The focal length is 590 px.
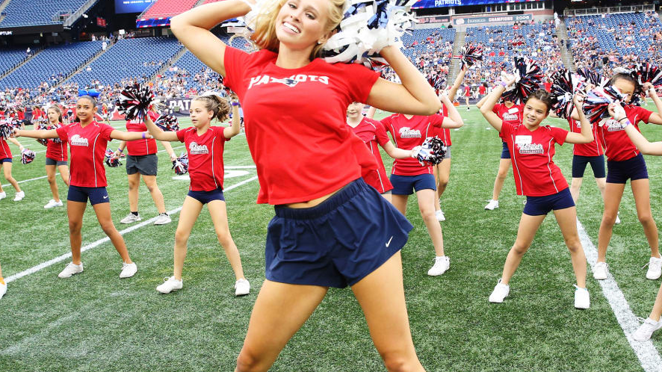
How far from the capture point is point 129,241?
7.41 meters

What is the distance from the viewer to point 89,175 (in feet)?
18.4

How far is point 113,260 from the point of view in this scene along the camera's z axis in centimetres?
649

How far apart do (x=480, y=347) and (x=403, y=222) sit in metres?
2.05

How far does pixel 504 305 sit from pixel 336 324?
1.35 m

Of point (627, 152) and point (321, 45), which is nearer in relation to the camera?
point (321, 45)

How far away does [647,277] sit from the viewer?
17.5ft

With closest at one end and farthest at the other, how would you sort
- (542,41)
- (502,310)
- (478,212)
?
(502,310) → (478,212) → (542,41)

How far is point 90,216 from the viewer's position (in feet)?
30.2

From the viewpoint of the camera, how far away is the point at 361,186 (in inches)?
86.6

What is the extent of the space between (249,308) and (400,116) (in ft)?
8.44

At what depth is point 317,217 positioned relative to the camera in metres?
2.10

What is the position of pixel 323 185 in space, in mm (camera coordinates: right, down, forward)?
(-27, -2, 2090)

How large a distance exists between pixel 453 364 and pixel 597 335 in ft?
3.75

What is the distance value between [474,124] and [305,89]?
72.4 feet

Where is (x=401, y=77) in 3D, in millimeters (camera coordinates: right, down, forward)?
(258, -401, 2162)

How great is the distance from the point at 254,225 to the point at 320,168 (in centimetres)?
600

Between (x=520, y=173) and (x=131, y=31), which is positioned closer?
(x=520, y=173)

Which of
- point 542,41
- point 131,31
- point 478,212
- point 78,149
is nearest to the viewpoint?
point 78,149

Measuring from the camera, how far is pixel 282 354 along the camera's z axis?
393 cm

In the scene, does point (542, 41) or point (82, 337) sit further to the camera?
point (542, 41)

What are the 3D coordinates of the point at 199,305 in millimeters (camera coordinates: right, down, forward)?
(-1104, 1004, 4951)

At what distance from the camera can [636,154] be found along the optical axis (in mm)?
5285
